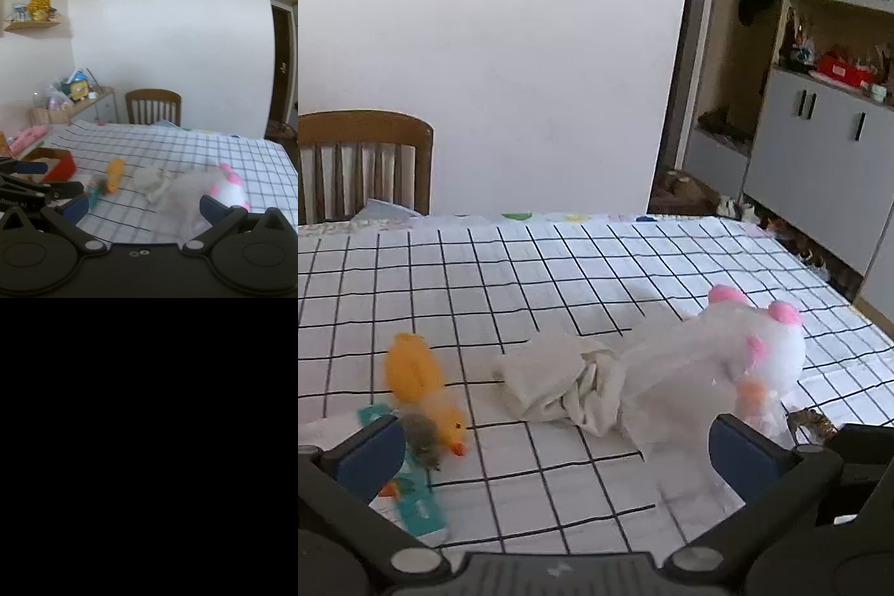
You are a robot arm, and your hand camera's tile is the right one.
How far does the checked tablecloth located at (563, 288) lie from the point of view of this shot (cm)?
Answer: 51.8 cm.
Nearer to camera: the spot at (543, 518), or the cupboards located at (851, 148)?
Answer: The spot at (543, 518).
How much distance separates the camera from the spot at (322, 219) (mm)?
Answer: 1080 mm.
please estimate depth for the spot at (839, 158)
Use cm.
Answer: 210.5 cm.
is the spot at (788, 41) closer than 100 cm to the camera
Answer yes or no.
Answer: No.
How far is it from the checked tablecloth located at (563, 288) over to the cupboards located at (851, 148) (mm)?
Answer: 2112 mm.
